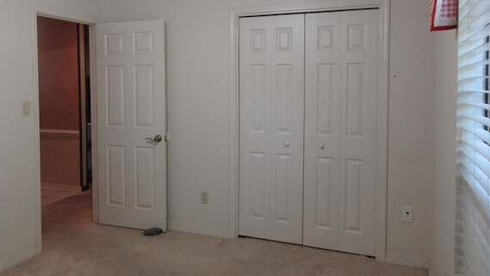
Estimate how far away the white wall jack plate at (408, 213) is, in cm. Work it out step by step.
Edges: (407, 206), (407, 222)
Real size ≈ 12.2 cm
Apparent size = 222 - 206 = 16 px
Focal length ≈ 380 px
Depth = focal length · real size / apparent size = 380 · 12.2 / 16 = 289.8 cm
